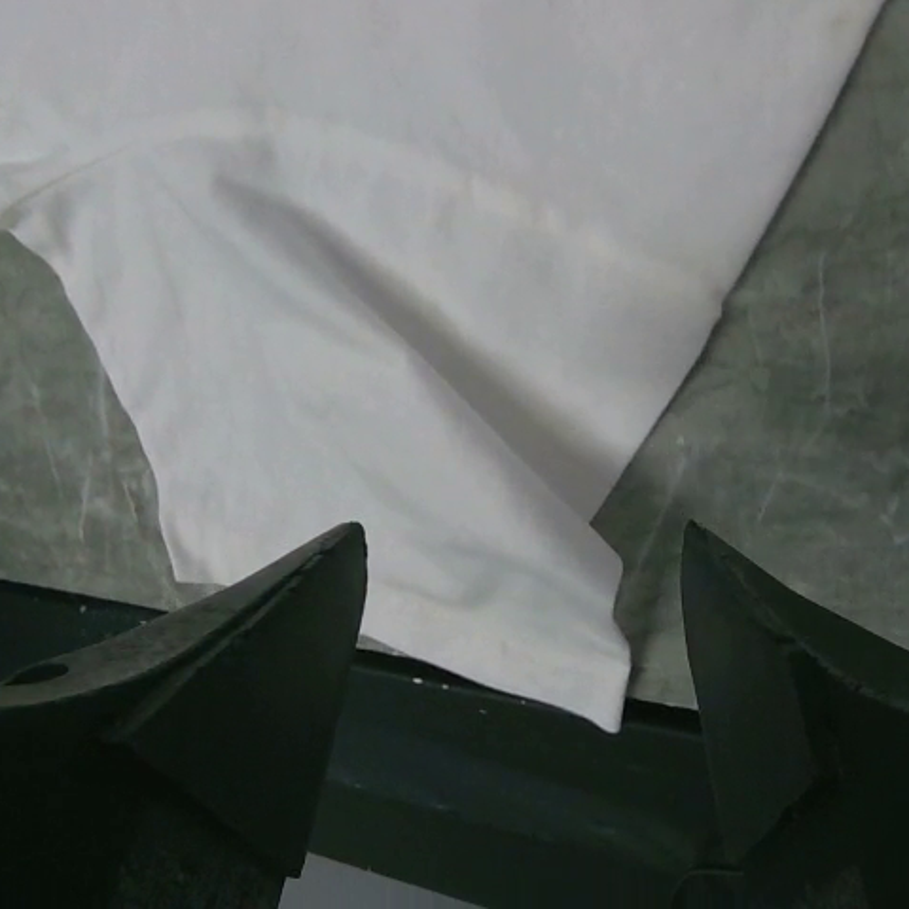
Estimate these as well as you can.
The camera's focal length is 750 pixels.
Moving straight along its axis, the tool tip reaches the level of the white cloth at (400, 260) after 3.6 inches.
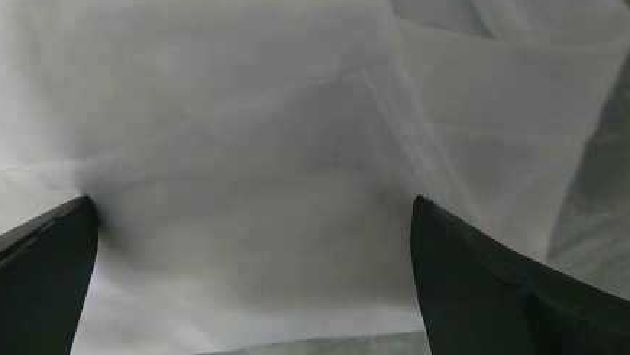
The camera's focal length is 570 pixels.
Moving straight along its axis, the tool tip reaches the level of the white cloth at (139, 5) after 1.1 inches.
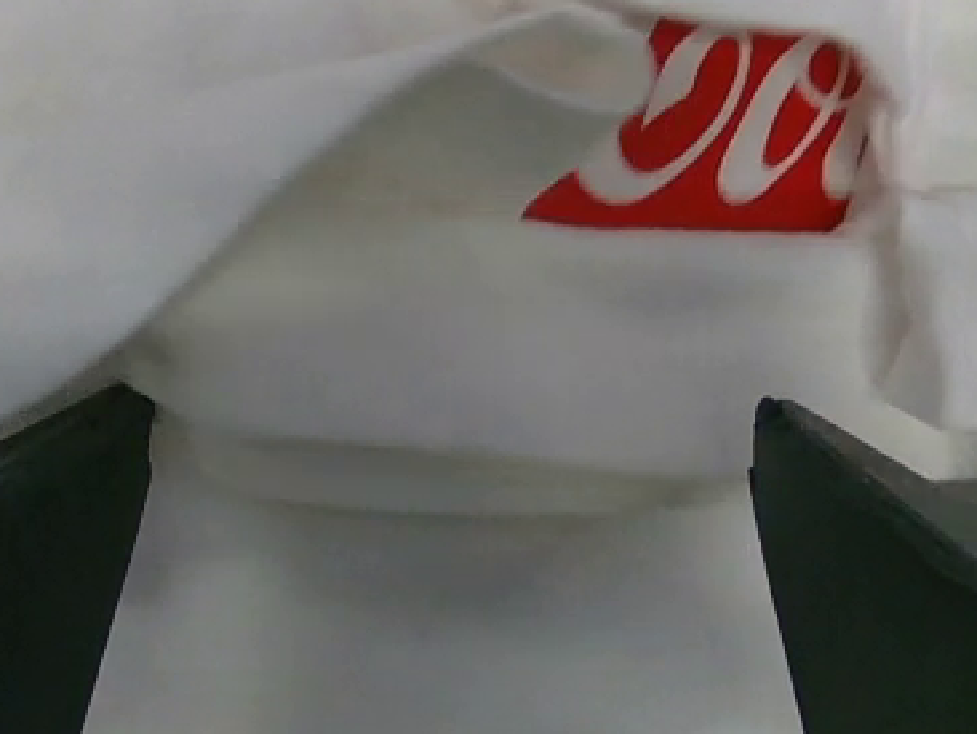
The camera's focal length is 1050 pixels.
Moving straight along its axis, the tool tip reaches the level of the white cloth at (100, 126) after 0.8 inches.
